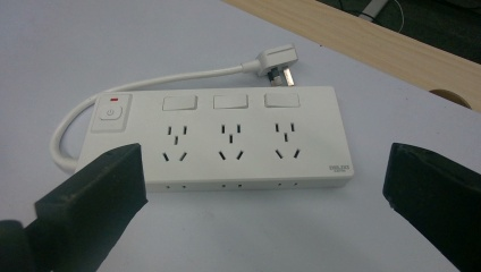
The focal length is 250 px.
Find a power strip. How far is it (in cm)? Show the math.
Position in the image: (250, 138)
Edges: (85, 142), (345, 136)
Size in the image = sqrt((345 - 85)**2 + (142 - 136)**2) = 260 px
Real size ~ 21.1 cm
Depth = focal length * real size / size in the image = 250 * 21.1 / 260 = 20.3 cm
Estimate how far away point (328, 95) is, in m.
0.215
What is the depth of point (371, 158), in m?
0.213
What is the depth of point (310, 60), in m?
0.267
